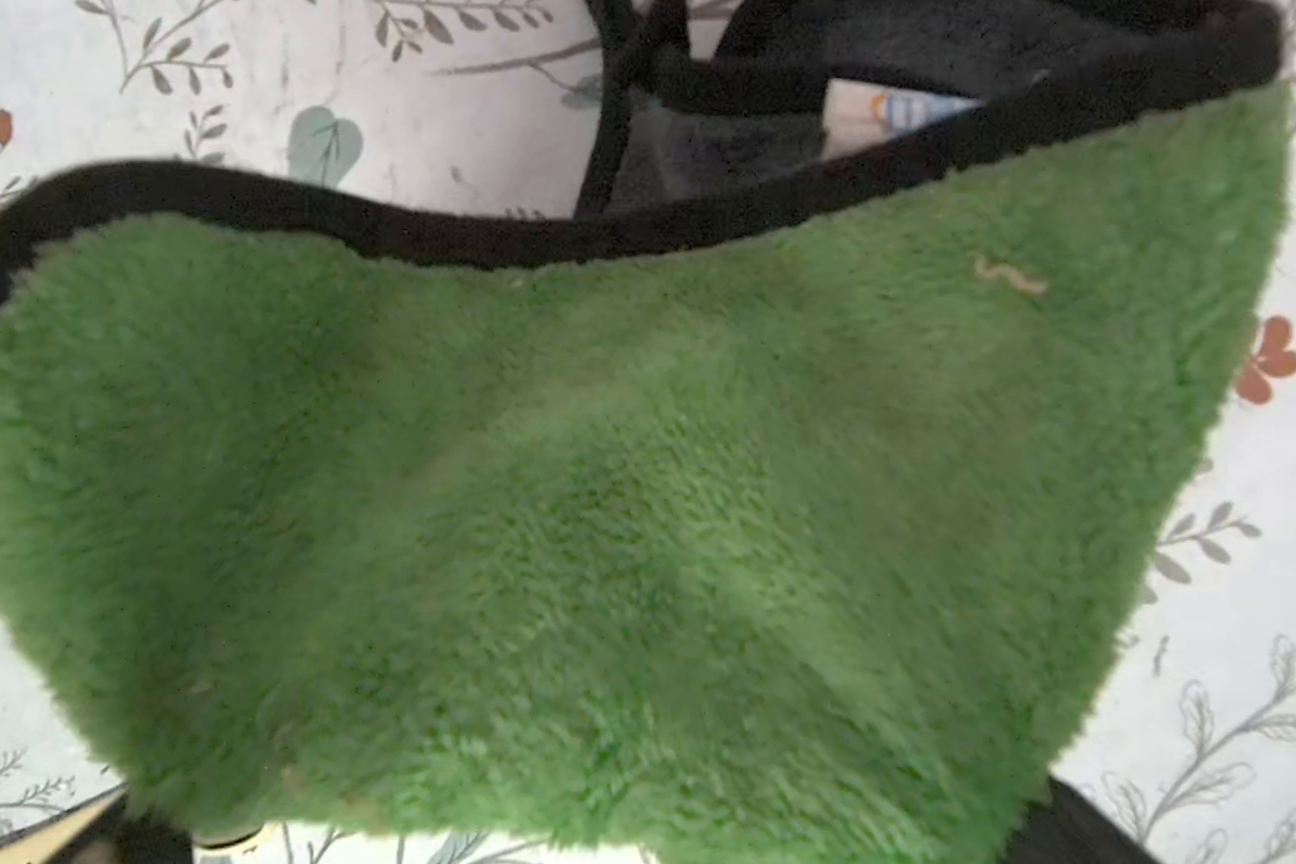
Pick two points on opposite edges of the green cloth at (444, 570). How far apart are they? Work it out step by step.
Actual size ≈ 12.1 cm
Endpoints: (5, 621), (1181, 485)
Size in the image = sqrt((1181 - 5)^2 + (621 - 485)^2) = 1184 px
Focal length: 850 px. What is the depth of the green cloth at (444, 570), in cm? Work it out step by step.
Depth = focal length * actual size / size in the image = 850 * 12.1 / 1184 = 8.7 cm
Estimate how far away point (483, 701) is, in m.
0.09
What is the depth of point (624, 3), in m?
0.18
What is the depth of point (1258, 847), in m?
0.18
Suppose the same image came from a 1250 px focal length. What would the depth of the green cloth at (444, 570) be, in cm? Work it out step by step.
Depth = focal length * actual size / size in the image = 1250 * 12.1 / 1184 = 12.8 cm
